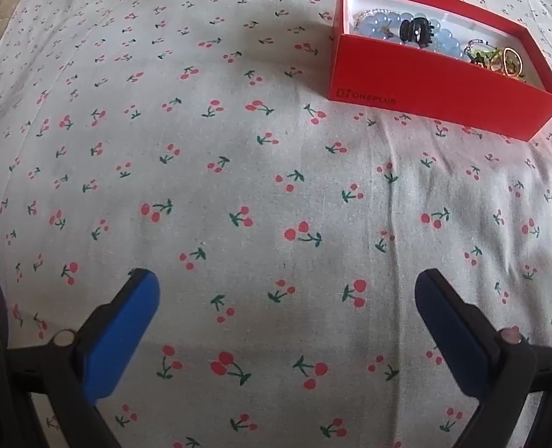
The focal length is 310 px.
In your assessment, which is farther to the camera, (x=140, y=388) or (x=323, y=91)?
(x=323, y=91)

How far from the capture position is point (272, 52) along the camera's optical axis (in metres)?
0.20

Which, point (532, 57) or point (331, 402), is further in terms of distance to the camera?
point (532, 57)

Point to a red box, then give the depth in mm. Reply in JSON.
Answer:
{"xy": [438, 97], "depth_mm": 170}

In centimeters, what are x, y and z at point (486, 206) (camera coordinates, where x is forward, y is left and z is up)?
(15.9, -13.1, 0.7)

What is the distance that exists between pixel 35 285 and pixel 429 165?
0.851ft

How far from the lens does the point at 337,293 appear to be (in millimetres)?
144

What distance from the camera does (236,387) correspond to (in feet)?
0.41

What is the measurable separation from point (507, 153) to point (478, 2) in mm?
253

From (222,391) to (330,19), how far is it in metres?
0.28

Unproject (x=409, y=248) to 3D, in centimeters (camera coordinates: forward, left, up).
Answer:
(15.3, -7.1, -1.4)

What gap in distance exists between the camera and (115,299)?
86 mm

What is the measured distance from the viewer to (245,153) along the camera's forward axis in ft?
0.56

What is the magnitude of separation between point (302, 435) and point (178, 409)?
0.188 ft

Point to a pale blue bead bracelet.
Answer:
(377, 25)

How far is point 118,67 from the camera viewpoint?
209mm

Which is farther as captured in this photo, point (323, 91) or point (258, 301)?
point (323, 91)

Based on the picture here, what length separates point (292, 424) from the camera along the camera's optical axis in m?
0.12

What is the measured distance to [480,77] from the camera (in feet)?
0.47
